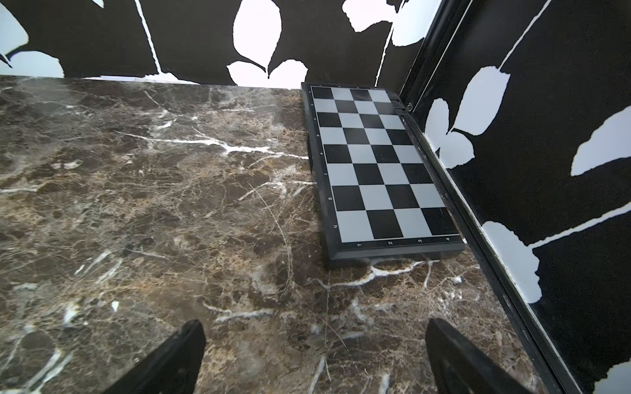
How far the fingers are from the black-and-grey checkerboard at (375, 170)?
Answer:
Around 21.0 cm, I'd say.
